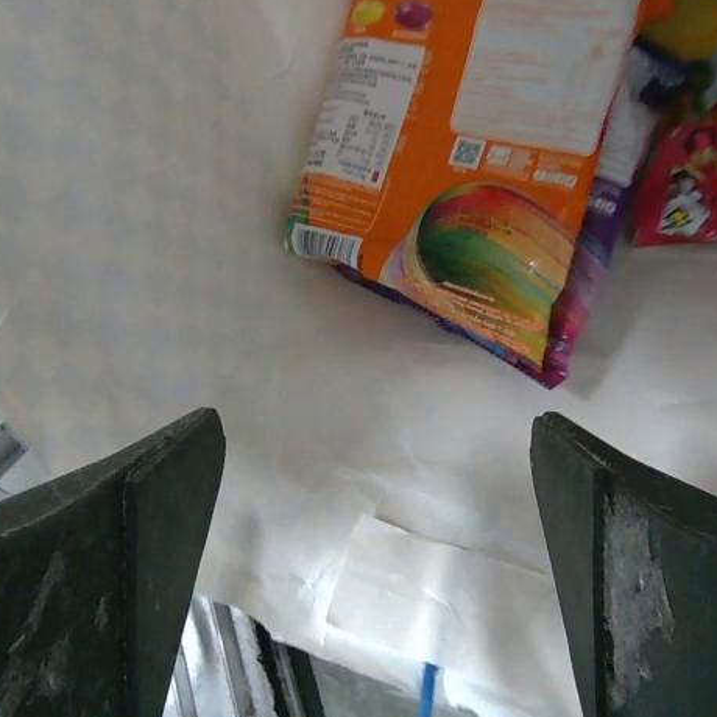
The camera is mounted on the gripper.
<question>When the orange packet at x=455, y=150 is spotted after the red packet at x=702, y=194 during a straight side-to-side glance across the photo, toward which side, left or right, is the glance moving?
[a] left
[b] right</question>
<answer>[a] left</answer>
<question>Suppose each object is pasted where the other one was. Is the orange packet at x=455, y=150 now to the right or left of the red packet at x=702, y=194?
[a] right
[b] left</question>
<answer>[a] right</answer>
